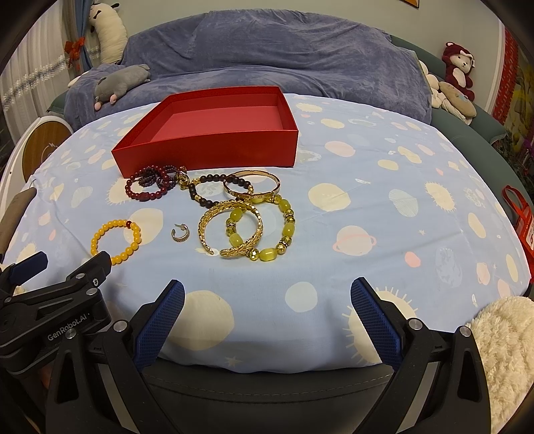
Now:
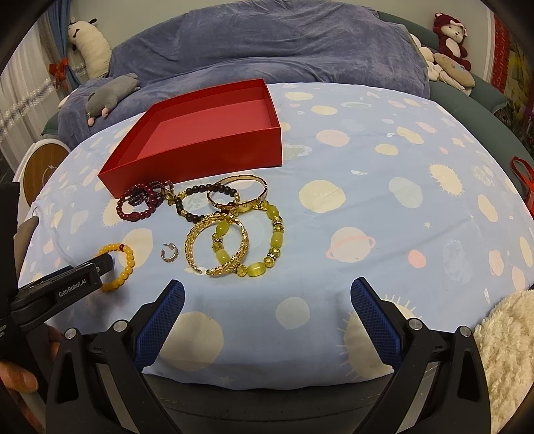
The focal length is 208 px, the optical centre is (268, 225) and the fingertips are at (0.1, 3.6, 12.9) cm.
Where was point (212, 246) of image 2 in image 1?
[225, 230]
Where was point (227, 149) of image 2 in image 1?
[243, 144]
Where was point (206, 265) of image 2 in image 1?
[219, 247]
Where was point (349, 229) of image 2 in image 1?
[354, 227]
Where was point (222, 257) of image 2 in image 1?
[236, 241]
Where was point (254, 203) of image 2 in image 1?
[267, 195]
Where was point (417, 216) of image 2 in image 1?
[413, 224]
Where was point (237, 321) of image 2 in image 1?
[247, 302]
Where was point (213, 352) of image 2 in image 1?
[222, 331]
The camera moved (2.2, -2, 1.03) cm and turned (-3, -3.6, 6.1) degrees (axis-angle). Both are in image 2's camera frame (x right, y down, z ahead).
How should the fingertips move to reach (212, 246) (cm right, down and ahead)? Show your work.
Match in image 1: (225, 230)
Lens distortion: small
With the camera's turn undone = (225, 230) rotated by (3, 3.6, -6.1) degrees = (239, 223)
Disparity in x = 239 − 212 = 27 px
Pixels from centre = 239 − 268 = -29 px
Depth = (focal length × move right − pixels from centre × move ahead) ÷ disparity = (208 × 2.2 − (-29) × 1.03) ÷ 27 = (457.6 − (-29.87)) ÷ 27 = 487.47 ÷ 27 = 18.1 cm
Right of the camera ≈ -5.0 cm
Down from the camera ≈ 2.0 cm
From the fingertips = (right, down, depth) − fingertips = (-5.0, 2.0, 18.1) − (0.1, 3.6, 12.9) = (-5.1, -1.6, 5.2) cm
Would closing now pinch that exact spot? no
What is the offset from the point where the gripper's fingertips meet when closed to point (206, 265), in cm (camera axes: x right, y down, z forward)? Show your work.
Match in image 1: (219, 247)
Lens distortion: small
With the camera's turn undone = (219, 247) rotated by (3, 3.6, -6.1) degrees = (235, 240)
Disparity in x = 235 − 206 = 29 px
Pixels from centre = 235 − 268 = -33 px
Depth = (focal length × move right − pixels from centre × move ahead) ÷ disparity = (208 × 2.2 − (-33) × 1.03) ÷ 29 = (457.6 − (-33.99)) ÷ 29 = 491.59 ÷ 29 = 17.0 cm
Right of the camera ≈ -5.3 cm
Down from the camera ≈ 3.5 cm
From the fingertips = (right, down, depth) − fingertips = (-5.3, 3.5, 17.0) − (0.1, 3.6, 12.9) = (-5.4, -0.1, 4.1) cm
Would closing now pinch that exact spot? no
